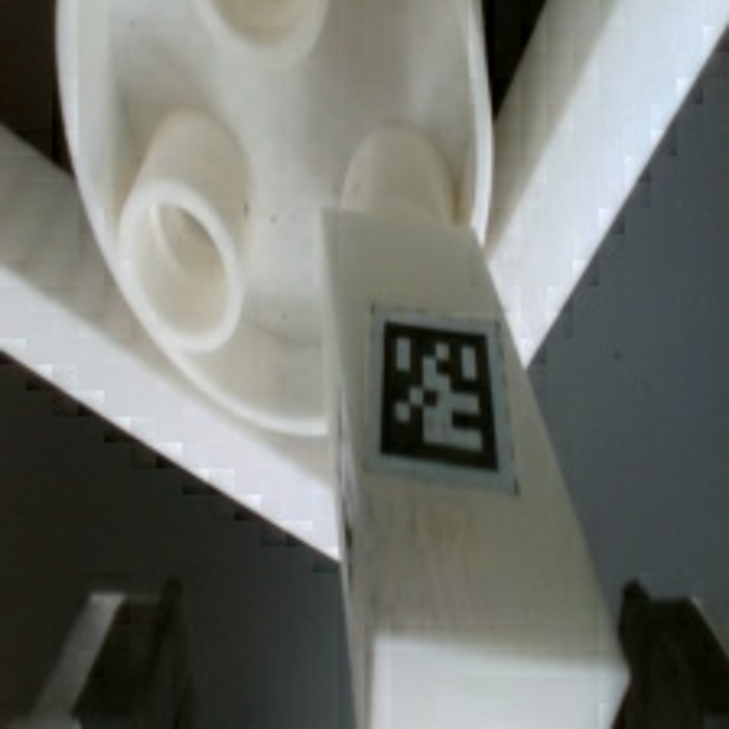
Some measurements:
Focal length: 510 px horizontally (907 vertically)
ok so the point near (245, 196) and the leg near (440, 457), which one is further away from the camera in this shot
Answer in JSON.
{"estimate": "point near (245, 196)"}
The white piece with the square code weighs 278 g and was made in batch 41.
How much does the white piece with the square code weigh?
It weighs 278 g.
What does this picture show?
It is a close-up of white furniture-like parts, with a long tapered piece carrying a square black and white marker between dark gripper fingers.
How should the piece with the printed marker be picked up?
Grip it by its two opposite sides and keep the printed marker uncovered.
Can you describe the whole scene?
Several off-white parts sit against a dark grey background, including long bars and a rounded piece with hollow tubes rising from it. A tapered block in front carries a black and white square code. Dark gripper fingers show at the lower left and lower right.
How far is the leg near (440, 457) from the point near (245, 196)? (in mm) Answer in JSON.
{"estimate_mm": 79}
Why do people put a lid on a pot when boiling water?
The lid keeps heat in, so the water boils faster.
